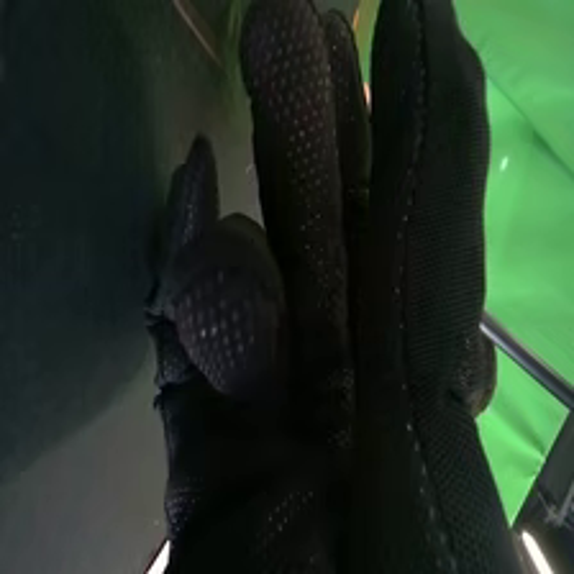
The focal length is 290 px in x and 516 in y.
How far is the point at [534, 306] from me, looking through this camera, in centimeters? Just the number.
=> 102.6
What's the distance from my viewpoint to the point at [518, 390], in centimeters? Just the number.
=> 111.3
Where along the depth axis is the point at [483, 37], counting from the camera, in centimeters? Just the number.
=> 93.9
